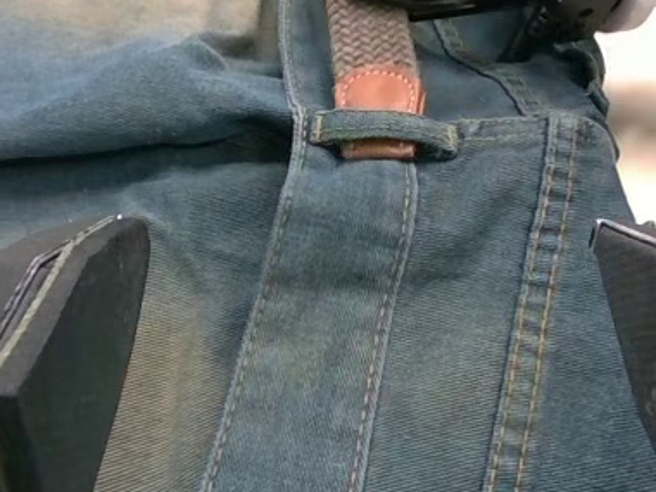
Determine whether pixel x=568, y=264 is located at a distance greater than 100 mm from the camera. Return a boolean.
true
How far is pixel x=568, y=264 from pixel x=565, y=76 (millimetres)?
roughly 92 mm
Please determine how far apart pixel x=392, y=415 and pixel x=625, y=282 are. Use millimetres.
roughly 113 mm
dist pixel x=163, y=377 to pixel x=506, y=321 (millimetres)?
roughly 104 mm
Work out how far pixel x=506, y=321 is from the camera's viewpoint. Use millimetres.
roughly 208 mm
